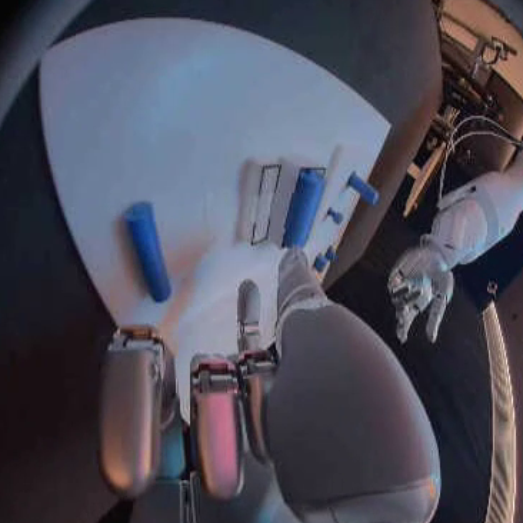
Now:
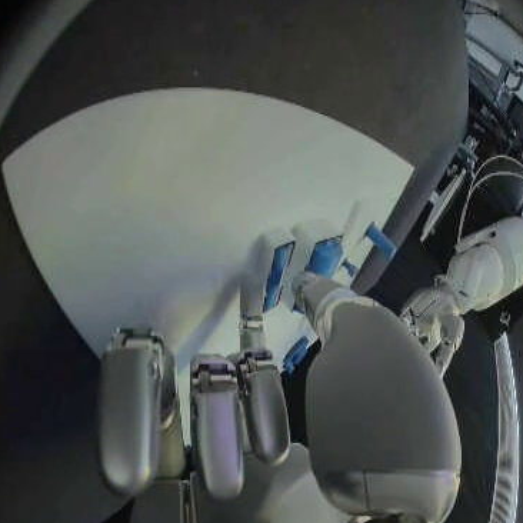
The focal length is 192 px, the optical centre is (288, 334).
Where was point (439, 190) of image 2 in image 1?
[419, 164]
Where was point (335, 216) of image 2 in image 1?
[316, 157]
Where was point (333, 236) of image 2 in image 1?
[317, 167]
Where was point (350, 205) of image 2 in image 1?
[331, 149]
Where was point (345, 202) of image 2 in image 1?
[326, 144]
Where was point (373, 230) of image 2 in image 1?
[357, 180]
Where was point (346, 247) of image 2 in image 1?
[329, 194]
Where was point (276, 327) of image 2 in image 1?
[266, 277]
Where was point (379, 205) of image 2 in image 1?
[359, 156]
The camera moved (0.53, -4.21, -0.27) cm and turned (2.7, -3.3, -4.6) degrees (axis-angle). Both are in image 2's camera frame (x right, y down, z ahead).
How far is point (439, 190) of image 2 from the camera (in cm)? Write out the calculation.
Same point in image 1: (419, 164)
Lens distortion: too large to triangulate
Estimated depth ≈ 101.7 cm
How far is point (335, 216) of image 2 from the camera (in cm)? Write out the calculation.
Same point in image 1: (316, 157)
Lens distortion: too large to triangulate
Estimated depth ≈ 16.9 cm
